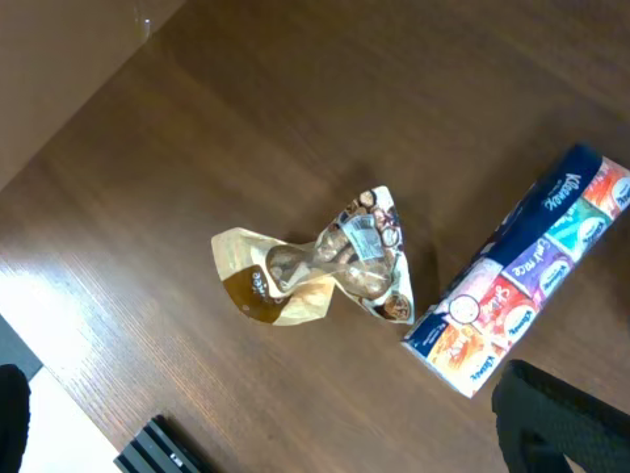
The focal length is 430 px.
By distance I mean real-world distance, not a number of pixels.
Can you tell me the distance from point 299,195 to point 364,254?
11.9 cm

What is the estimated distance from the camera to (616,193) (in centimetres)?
42.3

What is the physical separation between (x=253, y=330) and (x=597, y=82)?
0.49 m

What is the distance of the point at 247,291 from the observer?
0.43 m

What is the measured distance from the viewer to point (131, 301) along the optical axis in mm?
487

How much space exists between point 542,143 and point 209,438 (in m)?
0.49

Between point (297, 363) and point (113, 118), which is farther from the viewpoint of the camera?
point (113, 118)

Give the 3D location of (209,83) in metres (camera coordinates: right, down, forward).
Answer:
(-0.138, -0.198, 0.542)

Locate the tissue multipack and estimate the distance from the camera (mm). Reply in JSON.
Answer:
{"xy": [524, 289], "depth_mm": 411}

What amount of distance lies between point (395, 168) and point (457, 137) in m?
0.08

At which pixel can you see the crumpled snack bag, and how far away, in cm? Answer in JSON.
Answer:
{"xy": [319, 263], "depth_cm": 44.4}

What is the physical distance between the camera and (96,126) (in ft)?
1.76

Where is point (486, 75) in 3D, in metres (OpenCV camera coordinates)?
(0.203, -0.192, 0.523)

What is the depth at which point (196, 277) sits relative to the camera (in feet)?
1.60

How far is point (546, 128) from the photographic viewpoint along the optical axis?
19.91 inches

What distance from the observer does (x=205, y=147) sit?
1.715 feet

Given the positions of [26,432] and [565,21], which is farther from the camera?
[565,21]

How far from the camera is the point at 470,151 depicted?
504 millimetres

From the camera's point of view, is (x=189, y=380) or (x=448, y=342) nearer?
(x=448, y=342)
